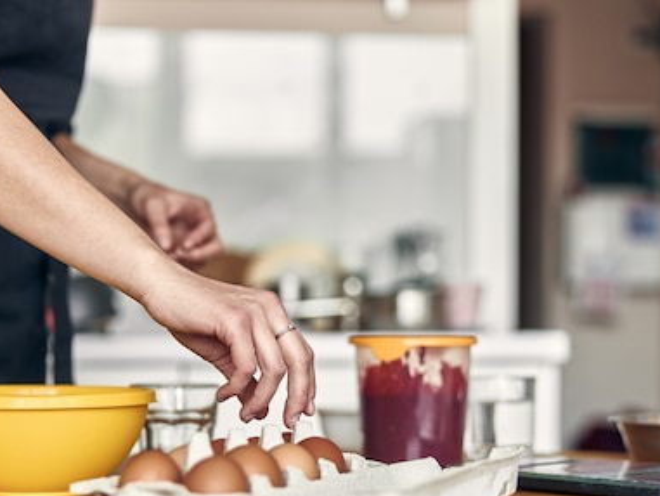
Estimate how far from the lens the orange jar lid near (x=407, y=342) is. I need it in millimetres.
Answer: 1649 millimetres.
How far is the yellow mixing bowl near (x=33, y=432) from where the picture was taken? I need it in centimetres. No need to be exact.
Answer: 154 centimetres.
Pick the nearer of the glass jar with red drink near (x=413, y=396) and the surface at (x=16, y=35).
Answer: The glass jar with red drink near (x=413, y=396).
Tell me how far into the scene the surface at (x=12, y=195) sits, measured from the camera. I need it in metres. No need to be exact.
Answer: 1.49 metres.
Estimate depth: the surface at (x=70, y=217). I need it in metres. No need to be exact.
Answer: 1.48 metres.
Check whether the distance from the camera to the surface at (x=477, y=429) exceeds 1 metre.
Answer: Yes.
